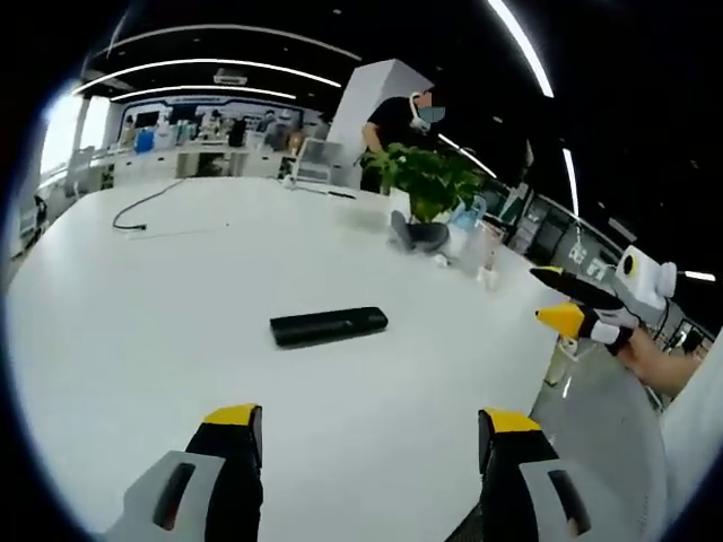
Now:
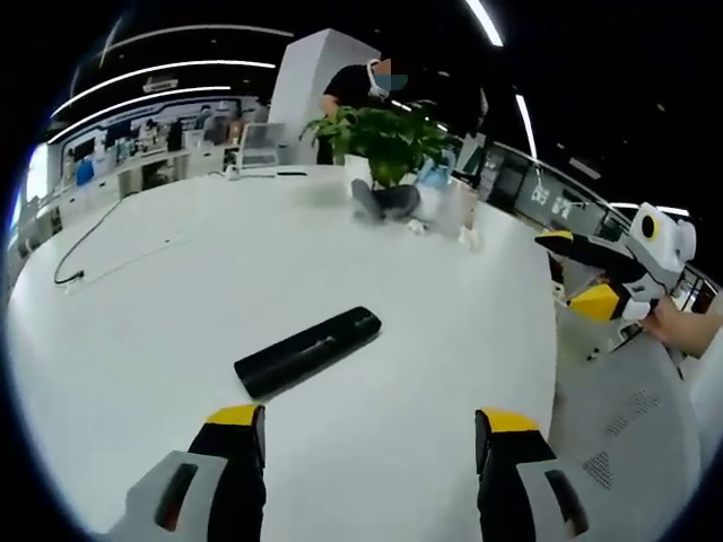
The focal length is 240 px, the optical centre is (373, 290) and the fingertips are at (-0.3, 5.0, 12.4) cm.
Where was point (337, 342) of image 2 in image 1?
[351, 326]
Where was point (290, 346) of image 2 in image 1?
[315, 319]
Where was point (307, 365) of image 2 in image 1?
[324, 334]
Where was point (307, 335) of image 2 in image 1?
[330, 315]
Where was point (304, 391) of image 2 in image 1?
[317, 354]
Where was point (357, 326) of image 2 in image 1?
[370, 320]
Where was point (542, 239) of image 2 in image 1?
[536, 271]
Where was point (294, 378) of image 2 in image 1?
[311, 340]
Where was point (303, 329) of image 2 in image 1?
[327, 310]
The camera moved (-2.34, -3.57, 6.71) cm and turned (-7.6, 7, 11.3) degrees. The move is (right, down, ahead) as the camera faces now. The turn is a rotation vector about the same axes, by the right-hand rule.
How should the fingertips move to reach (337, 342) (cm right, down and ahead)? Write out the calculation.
Match in image 1: (351, 326)
Lens distortion: small
Corrected for the turn = (351, 326) rotated by (7.6, -7, -11.3) degrees = (326, 301)
Disparity in y = 301 - 342 = -41 px
Pixels from centre = 301 - 290 = 11 px
Depth = (focal length * move down - pixels from centre * move ahead) / disparity = (240 * (-3.57) - 11 * 6.71) / (-41) = (-856.8 - 73.81) / (-41) = -930.61 / (-41) = 22.7 cm
Right of the camera: about -3.6 cm
Down from the camera: about 5.1 cm
Offset = (right, down, depth) - fingertips = (-3.6, 5.1, 22.7) - (-0.3, 5.0, 12.4) = (-3.3, 0.1, 10.3) cm
Between the fingers? no
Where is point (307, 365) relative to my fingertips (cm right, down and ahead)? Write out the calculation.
Match in image 1: (324, 334)
Lens distortion: small
Corrected for the turn = (324, 334) rotated by (7.6, -7, -11.3) degrees = (301, 314)
Disparity in y = 314 - 365 = -51 px
Pixels from centre = 314 - 290 = 24 px
Depth = (focal length * move down - pixels from centre * move ahead) / disparity = (240 * (-3.57) - 24 * 6.71) / (-51) = (-856.8 - 161.04) / (-51) = -1017.84 / (-51) = 20.0 cm
Right of the camera: about -5.9 cm
Down from the camera: about 6.6 cm
Offset = (right, down, depth) - fingertips = (-5.9, 6.6, 20.0) - (-0.3, 5.0, 12.4) = (-5.6, 1.6, 7.6) cm
Between the fingers? no
